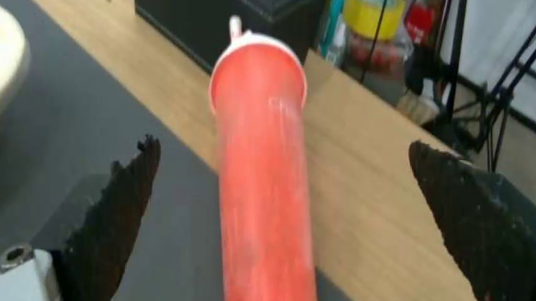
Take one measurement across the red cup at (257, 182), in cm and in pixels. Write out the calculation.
Real span ≈ 6.7 cm
Endpoints: (219, 185), (307, 180)
Apparent span = √((307 - 219)² + (185 - 180)²) = 88 px
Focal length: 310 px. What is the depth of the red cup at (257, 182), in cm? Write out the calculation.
Depth = focal length × real span / apparent span = 310 × 6.7 / 88 = 23.6 cm
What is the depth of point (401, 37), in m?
0.65
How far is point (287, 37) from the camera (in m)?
0.33
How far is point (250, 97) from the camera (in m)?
0.25
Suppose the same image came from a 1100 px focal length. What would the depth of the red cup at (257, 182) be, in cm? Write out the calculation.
Depth = focal length × real span / apparent span = 1100 × 6.7 / 88 = 83.8 cm
